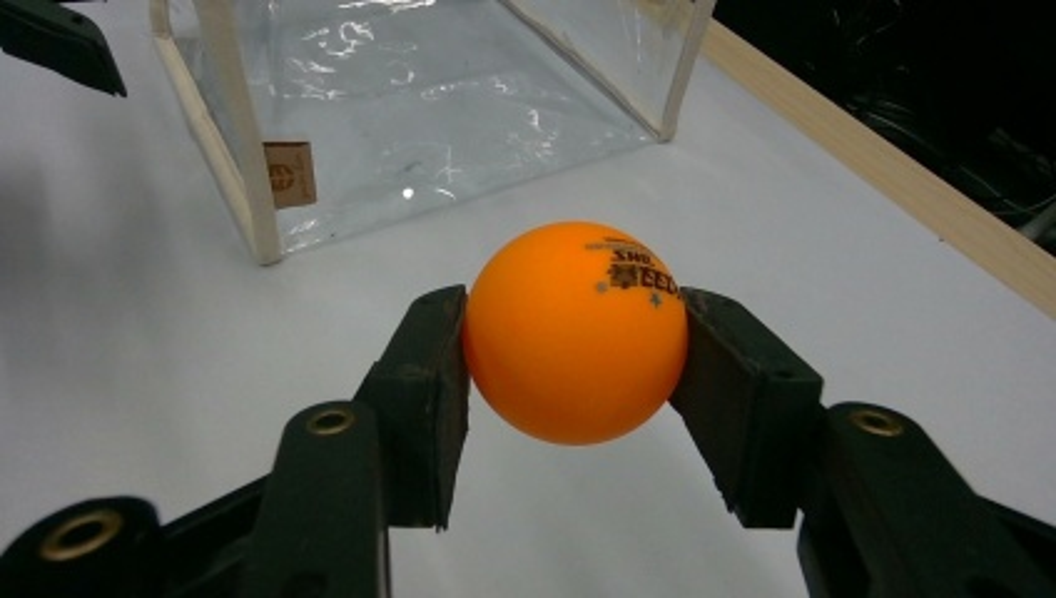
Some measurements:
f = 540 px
Relative to the orange ball at (576, 330), is the small tag at (292, 170) up or down in the image?
Answer:
up
Is the orange ball at (576, 330) wider than 2 centimeters across? (yes/no)
Answer:
yes
To bring the orange ball at (576, 330) to the small tag at (292, 170), should the robot move it toward the left or the right side of the image?
Answer:
left
